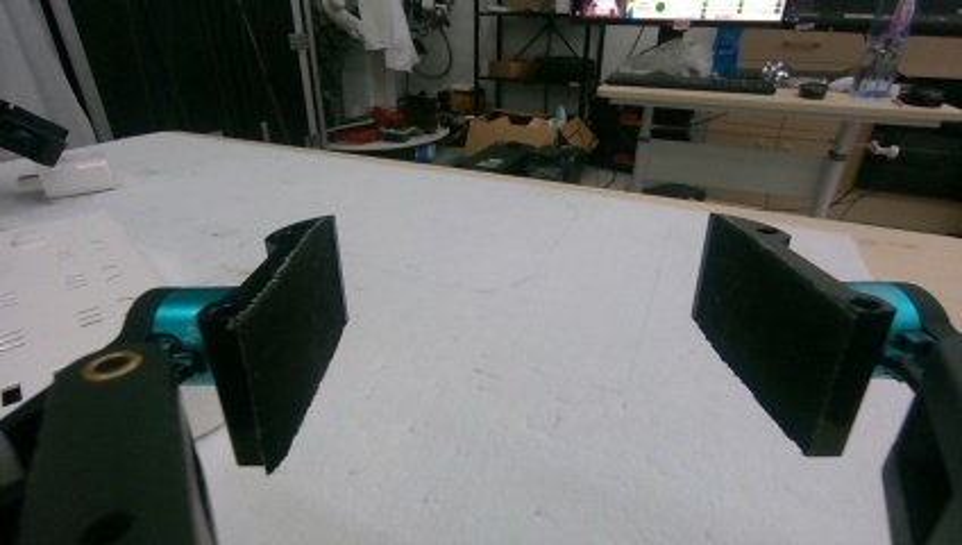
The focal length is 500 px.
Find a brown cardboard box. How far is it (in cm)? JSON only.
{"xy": [500, 126], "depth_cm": 255.0}
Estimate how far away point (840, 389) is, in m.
0.074
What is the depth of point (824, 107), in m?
1.126
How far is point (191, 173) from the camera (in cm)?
49.2
